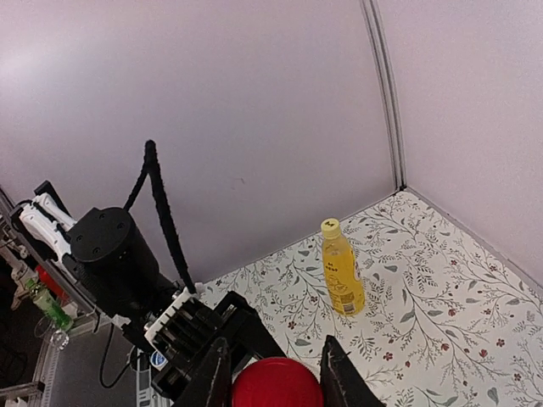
Any idea how wide the yellow-liquid bottle is?
=> 2.1 in or so.
Find which of the yellow-liquid bottle and the red cap lies farther from the camera.
=> The more distant is the yellow-liquid bottle.
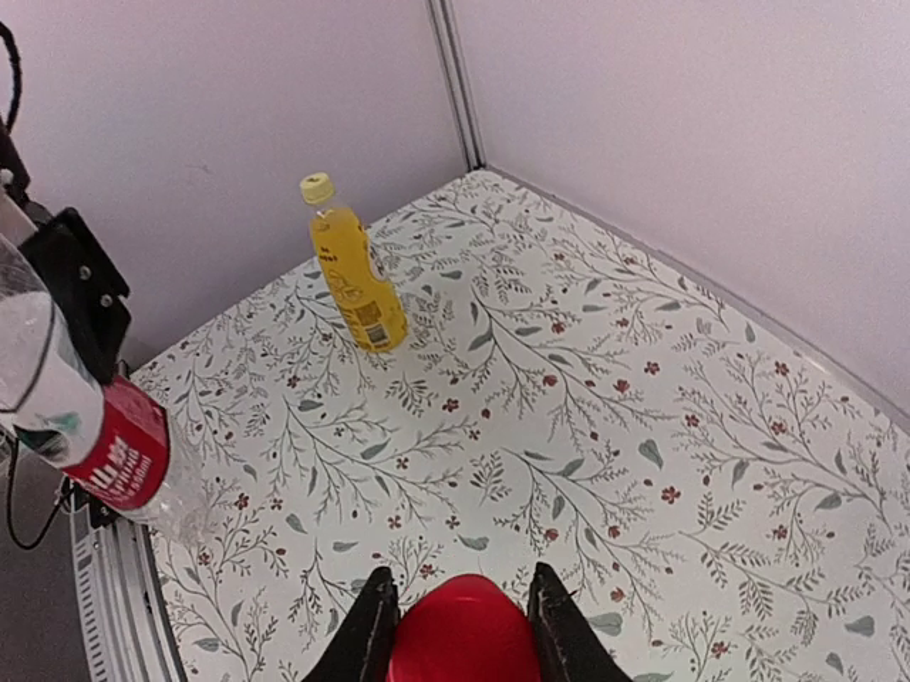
Any idea how wide the yellow-orange bottle is?
=> 2.2 in or so.
Find which of the yellow-orange bottle and the red cap lies farther from the camera.
=> The more distant is the yellow-orange bottle.
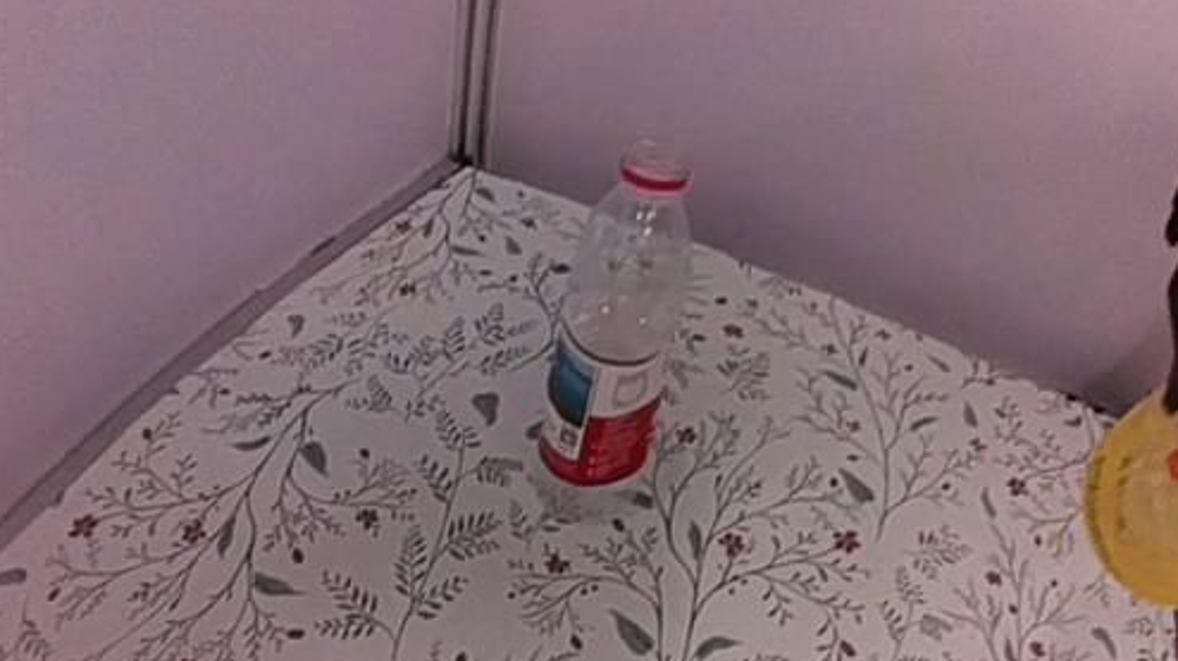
Any idea how wide the red-labelled bottle is?
=> 2.3 in or so.
